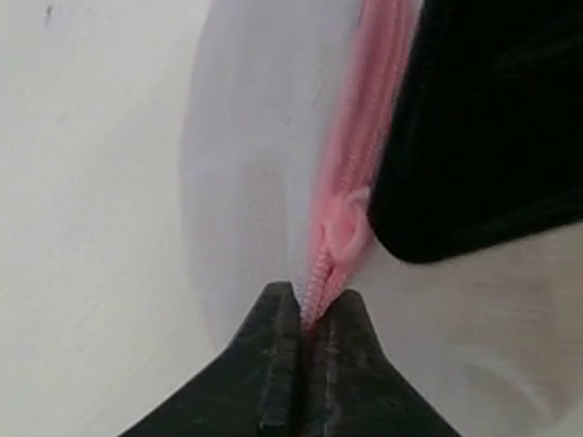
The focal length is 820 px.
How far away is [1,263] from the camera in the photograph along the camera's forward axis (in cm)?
31.6

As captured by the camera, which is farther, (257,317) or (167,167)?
(167,167)

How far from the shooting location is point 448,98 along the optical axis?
102mm

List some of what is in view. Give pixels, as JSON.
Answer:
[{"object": "laundry bag", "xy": [275, 98]}]

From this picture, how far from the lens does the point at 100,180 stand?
1.044 feet

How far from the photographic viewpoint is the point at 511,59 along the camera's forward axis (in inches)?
3.74

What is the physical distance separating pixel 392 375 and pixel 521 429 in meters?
0.192

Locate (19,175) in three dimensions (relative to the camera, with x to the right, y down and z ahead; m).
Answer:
(-0.105, -0.017, 0.324)

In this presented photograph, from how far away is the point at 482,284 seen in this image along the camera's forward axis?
0.933ft

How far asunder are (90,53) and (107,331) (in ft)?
0.370

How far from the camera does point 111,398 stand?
296mm

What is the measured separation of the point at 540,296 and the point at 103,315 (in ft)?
0.519

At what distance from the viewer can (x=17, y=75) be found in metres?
0.335

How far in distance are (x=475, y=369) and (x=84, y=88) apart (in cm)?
18.6

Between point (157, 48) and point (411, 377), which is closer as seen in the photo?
point (411, 377)

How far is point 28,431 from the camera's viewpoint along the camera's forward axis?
0.298 meters

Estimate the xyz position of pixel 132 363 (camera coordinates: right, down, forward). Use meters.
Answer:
(-0.057, 0.052, 0.298)
